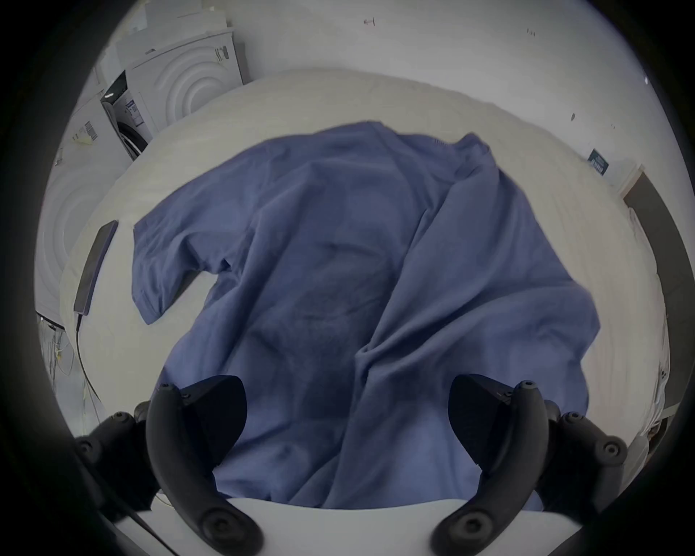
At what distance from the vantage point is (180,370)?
12.3cm

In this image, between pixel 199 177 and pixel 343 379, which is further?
pixel 199 177

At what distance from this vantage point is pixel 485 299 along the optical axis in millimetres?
139

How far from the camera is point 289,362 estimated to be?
0.129m

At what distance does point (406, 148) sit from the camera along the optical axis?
0.635 ft

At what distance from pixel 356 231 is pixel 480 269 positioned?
105 millimetres

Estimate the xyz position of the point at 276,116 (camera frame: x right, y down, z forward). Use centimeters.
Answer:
(-12.6, -28.7, 27.4)

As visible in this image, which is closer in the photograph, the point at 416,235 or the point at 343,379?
the point at 343,379

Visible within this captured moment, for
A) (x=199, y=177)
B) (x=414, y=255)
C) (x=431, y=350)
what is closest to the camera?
(x=431, y=350)

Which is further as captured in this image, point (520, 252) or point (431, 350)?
point (520, 252)

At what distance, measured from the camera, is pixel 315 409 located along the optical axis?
0.120 m

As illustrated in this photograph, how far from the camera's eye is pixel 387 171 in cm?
17.2

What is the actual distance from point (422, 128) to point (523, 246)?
0.236 meters

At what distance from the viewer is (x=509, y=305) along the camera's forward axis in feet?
0.419

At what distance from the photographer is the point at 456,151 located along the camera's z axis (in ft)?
0.682

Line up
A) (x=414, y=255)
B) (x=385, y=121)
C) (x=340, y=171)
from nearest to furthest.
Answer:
(x=414, y=255) < (x=340, y=171) < (x=385, y=121)

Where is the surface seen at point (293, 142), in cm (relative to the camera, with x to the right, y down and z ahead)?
(-6.5, -16.1, 20.3)

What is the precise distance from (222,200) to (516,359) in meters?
0.304

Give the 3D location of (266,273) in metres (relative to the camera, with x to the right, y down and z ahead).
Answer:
(-0.060, -0.004, 0.144)

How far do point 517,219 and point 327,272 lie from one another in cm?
19.9

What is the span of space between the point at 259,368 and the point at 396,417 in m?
0.099

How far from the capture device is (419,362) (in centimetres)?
12.1

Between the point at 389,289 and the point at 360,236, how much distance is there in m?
0.048
